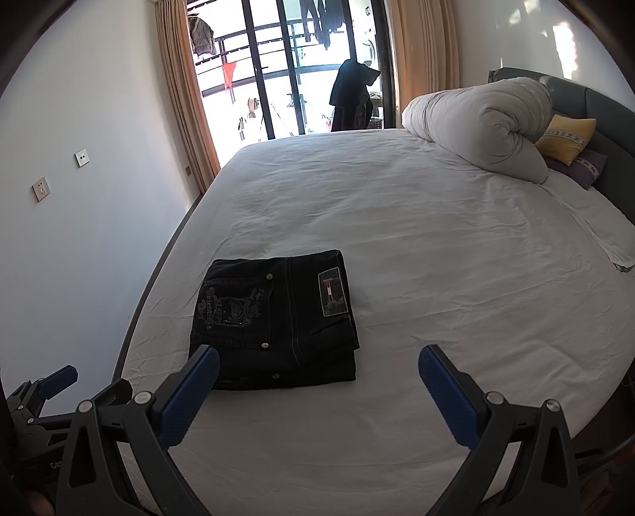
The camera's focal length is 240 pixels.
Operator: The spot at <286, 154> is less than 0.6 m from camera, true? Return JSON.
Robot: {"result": false}
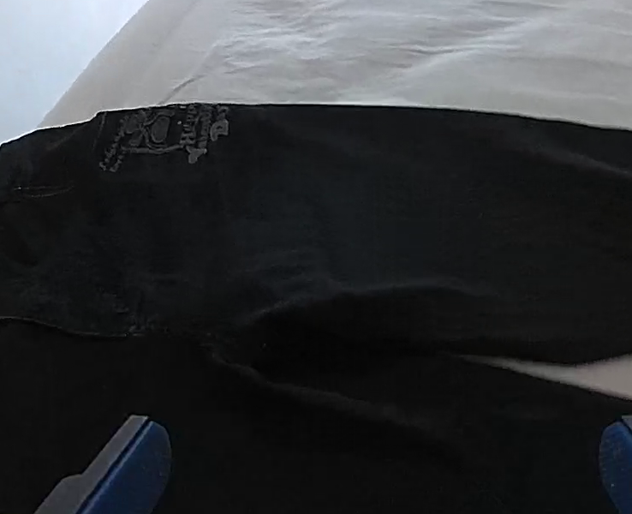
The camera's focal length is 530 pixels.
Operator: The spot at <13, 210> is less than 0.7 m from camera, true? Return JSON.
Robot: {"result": true}
